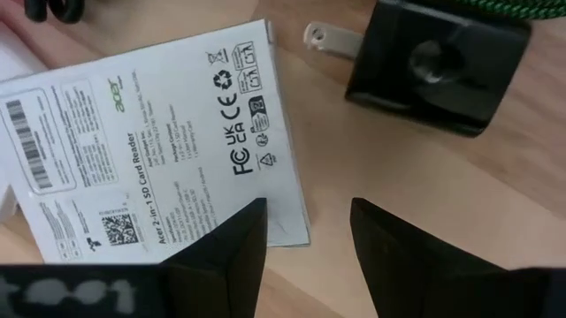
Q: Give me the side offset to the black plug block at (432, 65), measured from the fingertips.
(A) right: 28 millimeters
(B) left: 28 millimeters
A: (A)
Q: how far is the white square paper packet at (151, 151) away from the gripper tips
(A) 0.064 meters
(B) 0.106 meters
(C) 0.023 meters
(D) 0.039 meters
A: (A)
